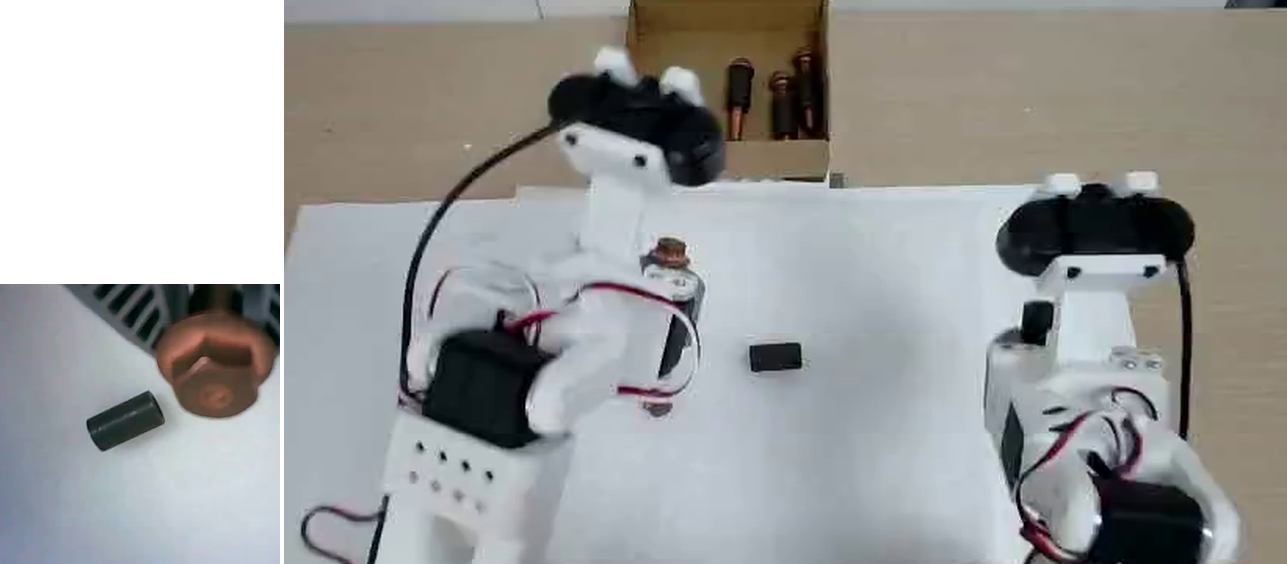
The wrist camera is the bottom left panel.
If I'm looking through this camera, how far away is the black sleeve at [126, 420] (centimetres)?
23.5 cm
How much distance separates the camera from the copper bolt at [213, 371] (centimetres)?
6.4 cm
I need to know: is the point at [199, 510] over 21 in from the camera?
no
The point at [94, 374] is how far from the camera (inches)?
11.0 in
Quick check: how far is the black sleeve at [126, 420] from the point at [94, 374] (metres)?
0.075 m
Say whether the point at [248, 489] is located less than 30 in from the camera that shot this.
yes
